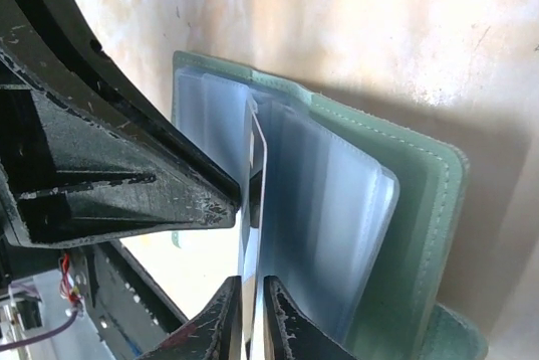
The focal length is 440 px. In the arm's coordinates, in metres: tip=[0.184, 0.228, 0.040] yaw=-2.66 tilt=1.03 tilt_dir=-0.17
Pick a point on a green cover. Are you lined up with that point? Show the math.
Green cover: pixel (425, 161)
Where the gripper would land, going straight down: (313, 263)
Error right in the image ≈ 0.049 m
Error up in the image ≈ 0.048 m
Image right, in the arm's axes = (cos(yaw), sin(yaw)) = (cos(-2.66), sin(-2.66)) = (-0.886, -0.463)
Image up, in the arm's axes = (-sin(yaw), cos(yaw)) = (0.463, -0.886)
Move = error right × image right + error up × image up = 0.049 × (-0.886, -0.463) + 0.048 × (0.463, -0.886) = (-0.021, -0.065) m
Target = tip + move = (0.184, 0.228) + (-0.021, -0.065) = (0.163, 0.163) m
Length of the move = √((-0.021)² + (-0.065)²) = 0.068 m
Lined up (within 0.02 m)? 0.068 ≥ 0.02, so no
